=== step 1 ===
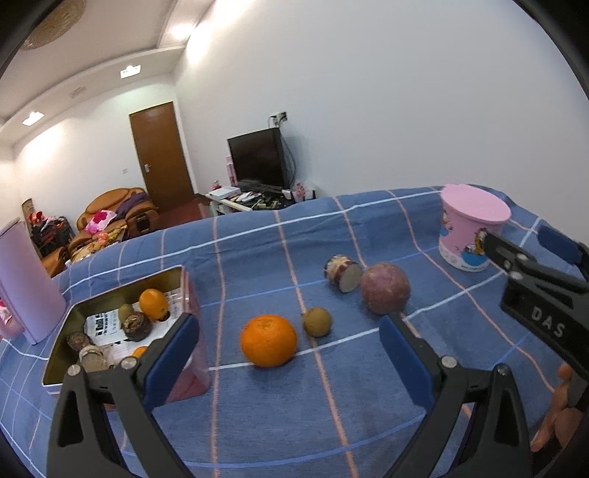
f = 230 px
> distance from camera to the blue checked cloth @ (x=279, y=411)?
~0.135 metres
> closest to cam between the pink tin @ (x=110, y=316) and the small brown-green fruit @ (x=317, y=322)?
the small brown-green fruit
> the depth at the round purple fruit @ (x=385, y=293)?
~0.178 metres
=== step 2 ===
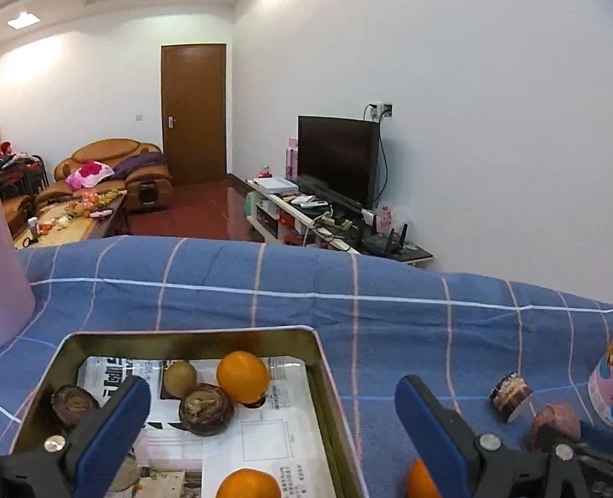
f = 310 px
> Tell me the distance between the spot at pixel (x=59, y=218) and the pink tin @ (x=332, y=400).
~1.966 metres
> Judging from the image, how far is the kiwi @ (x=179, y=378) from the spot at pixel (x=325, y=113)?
~2.057 metres
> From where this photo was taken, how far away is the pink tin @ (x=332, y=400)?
~0.170 metres
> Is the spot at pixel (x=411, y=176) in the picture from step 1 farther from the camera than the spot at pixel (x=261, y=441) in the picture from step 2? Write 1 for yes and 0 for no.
1
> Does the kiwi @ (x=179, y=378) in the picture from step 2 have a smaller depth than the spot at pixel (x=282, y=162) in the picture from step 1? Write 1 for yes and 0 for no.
1
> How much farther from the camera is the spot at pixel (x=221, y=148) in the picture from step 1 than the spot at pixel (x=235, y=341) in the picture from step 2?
2.214 metres
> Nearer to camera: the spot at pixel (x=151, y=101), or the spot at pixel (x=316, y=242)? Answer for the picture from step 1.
the spot at pixel (x=316, y=242)
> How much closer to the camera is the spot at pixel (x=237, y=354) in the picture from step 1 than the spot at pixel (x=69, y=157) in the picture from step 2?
2.636 metres
